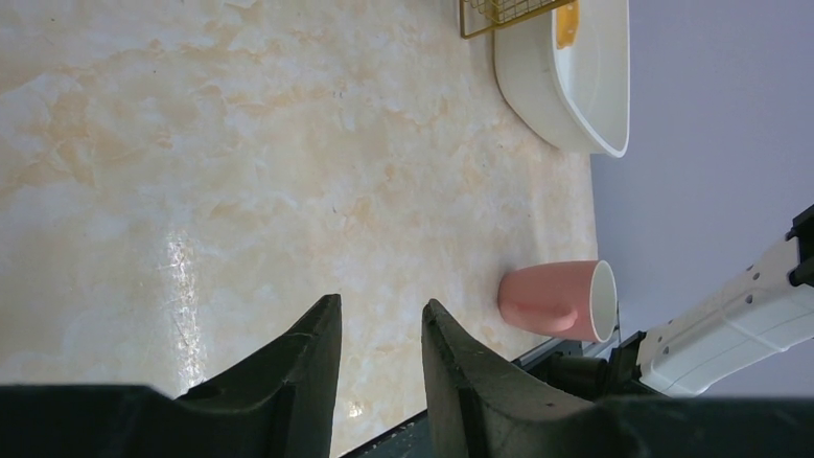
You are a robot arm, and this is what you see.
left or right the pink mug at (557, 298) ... right
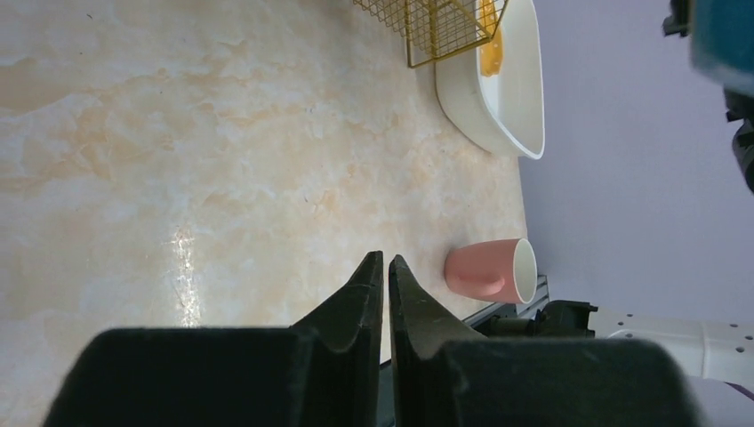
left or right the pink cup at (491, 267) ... right
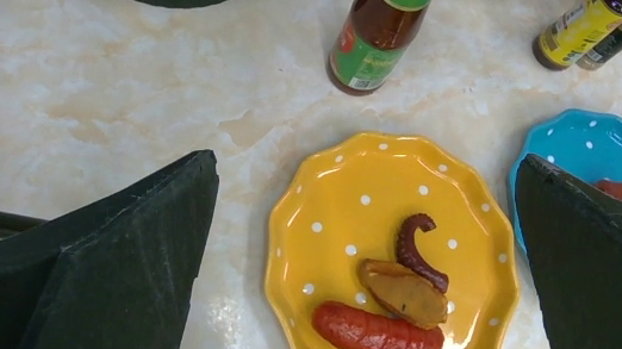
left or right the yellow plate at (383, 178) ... right
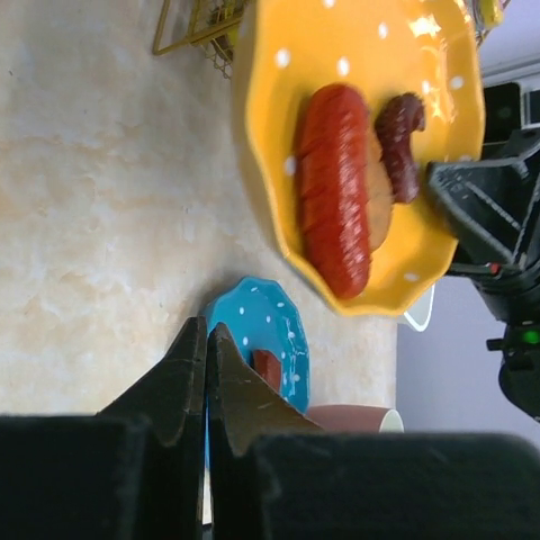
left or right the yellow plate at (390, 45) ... right
